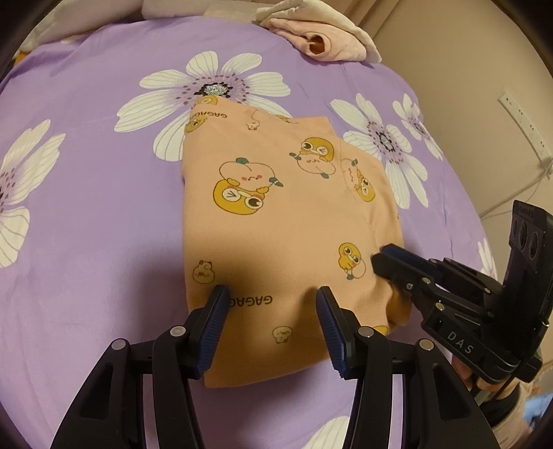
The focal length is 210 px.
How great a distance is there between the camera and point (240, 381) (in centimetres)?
10.4

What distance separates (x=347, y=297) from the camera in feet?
0.433

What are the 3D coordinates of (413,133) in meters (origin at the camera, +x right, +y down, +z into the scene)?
(0.360, -0.270, 0.422)

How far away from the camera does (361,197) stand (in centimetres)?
18.4

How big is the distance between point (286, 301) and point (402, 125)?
1.734 ft

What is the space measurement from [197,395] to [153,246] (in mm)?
103

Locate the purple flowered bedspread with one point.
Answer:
(86,241)

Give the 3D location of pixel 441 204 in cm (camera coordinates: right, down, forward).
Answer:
(31.5, -6.3, 31.3)

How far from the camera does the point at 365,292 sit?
13.7cm

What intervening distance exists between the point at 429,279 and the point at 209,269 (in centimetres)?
14.6

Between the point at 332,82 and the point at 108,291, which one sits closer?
the point at 108,291

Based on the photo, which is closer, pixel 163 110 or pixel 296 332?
pixel 296 332

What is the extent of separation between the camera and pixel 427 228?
0.254m

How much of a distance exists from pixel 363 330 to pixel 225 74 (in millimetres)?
350

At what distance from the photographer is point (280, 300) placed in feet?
0.396

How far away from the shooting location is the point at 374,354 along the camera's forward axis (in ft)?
0.206

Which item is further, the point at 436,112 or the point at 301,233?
the point at 436,112

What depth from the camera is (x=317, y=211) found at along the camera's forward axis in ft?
0.490
